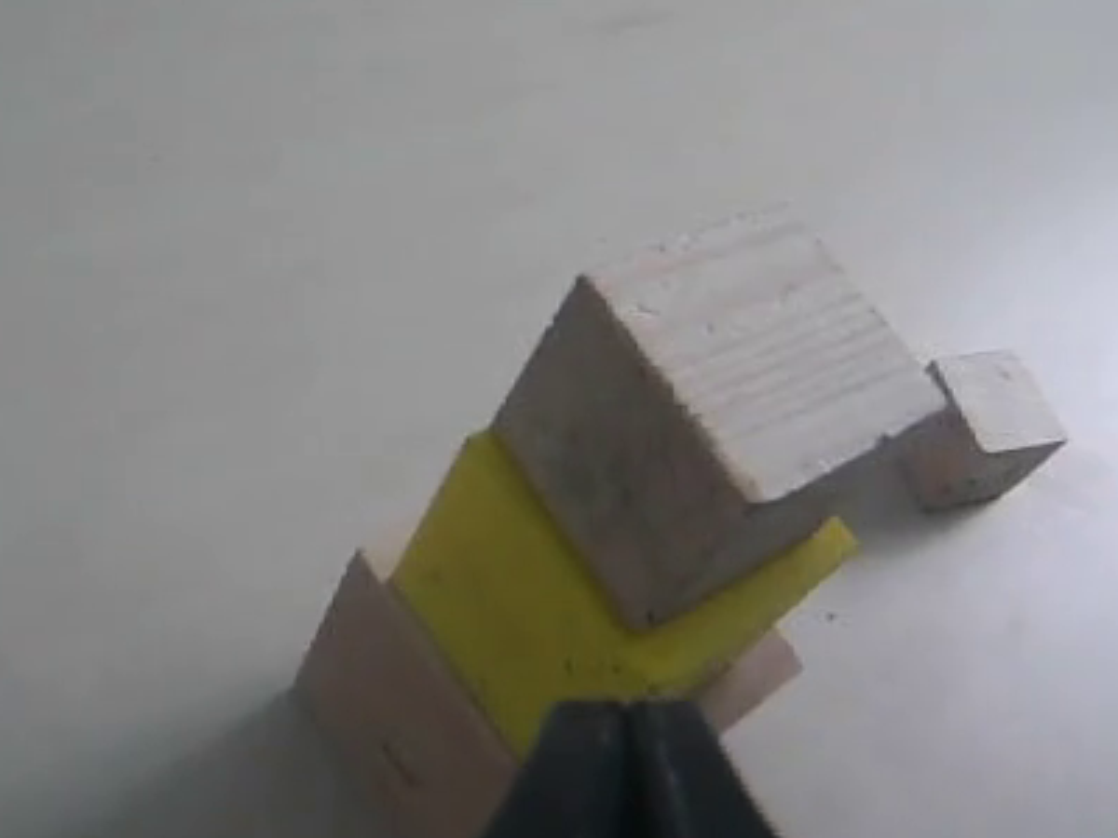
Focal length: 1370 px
Prompt: On the image's horizontal axis, does the yellow cube at (521, 618) fall left or right of the smallest cube at (974, 451)?
a) left
b) right
Response: a

Prompt: What horizontal direction, left or right, takes the smallest cube at (974, 451) to the small cube at (714, 375) in this picture?
a) right
b) left
Response: b

Prompt: Thinking about the small cube at (714, 375), would the smallest cube at (974, 451) need to go farther away from the camera or closer to the camera to end up in the same spot?
a) closer
b) farther
Response: a

